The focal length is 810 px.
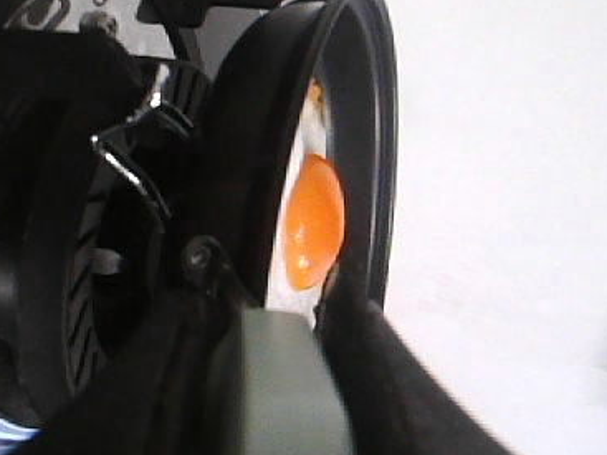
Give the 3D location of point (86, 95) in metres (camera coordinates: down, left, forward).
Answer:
(-0.024, 0.040, 0.147)

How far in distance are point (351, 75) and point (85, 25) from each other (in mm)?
82

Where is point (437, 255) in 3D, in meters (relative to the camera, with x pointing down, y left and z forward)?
(0.024, -0.118, 0.722)

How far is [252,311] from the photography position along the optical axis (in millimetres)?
110

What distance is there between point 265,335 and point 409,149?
51.5cm

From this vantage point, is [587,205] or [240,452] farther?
[587,205]

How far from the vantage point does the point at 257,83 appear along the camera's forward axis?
17.0cm

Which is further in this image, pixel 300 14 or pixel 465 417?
pixel 300 14

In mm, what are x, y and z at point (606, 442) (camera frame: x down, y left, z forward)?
(248, -351, 984)

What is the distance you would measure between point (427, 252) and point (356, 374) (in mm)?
629

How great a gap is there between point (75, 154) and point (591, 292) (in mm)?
608

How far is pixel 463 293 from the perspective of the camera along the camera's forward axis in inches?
30.23

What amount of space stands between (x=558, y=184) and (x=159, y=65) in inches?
19.53

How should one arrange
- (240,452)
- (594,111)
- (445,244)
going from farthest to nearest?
(445,244)
(594,111)
(240,452)

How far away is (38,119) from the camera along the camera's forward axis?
0.192 m

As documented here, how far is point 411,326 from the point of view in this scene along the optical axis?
852 millimetres

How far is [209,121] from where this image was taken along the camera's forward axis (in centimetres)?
17.0

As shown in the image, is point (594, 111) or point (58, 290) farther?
point (594, 111)

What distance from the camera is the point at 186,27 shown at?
27.3 cm

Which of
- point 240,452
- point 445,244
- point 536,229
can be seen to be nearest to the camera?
point 240,452

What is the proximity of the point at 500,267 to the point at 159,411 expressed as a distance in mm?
655

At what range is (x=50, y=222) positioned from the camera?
0.185 meters

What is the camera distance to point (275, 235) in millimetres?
153
